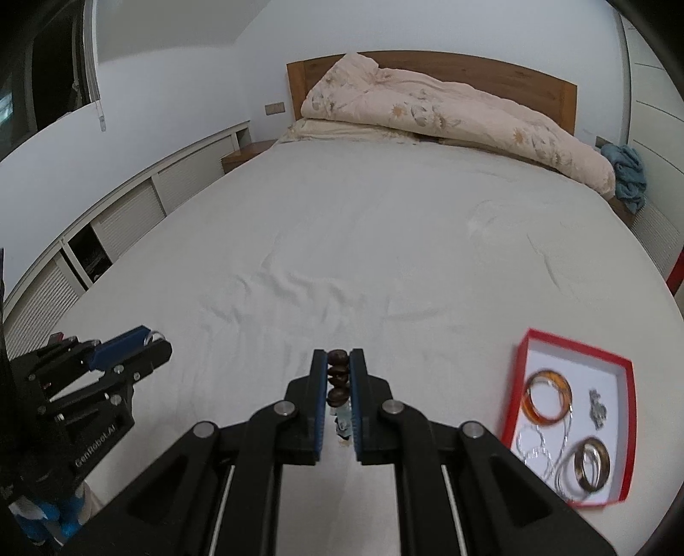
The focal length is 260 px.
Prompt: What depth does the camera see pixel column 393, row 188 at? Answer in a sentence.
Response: I'd estimate 65.8 cm.

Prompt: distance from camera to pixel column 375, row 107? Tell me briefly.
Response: Close to 100.5 cm.

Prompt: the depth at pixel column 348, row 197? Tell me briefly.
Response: 63.4 cm.

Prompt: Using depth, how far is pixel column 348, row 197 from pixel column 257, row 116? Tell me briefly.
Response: Around 160.4 cm, point to point.

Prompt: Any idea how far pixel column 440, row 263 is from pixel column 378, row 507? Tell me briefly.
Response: Estimated: 36.7 cm.

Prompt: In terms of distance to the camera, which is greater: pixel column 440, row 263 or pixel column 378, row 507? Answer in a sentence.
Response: It would be pixel column 440, row 263.

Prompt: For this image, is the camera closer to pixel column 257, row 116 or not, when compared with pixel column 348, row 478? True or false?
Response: false

